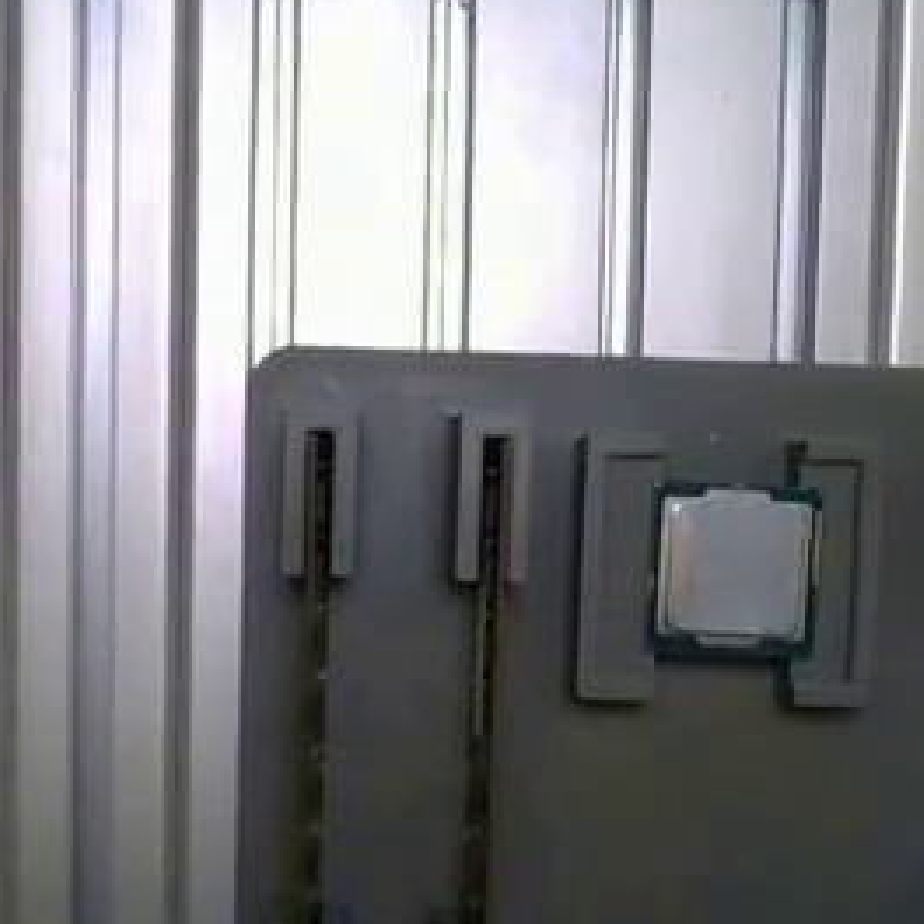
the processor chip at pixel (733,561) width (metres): 0.034
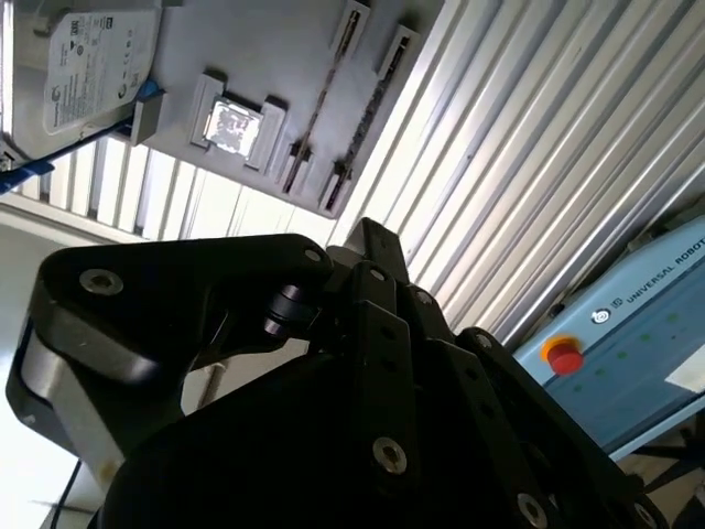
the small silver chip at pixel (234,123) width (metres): 0.037
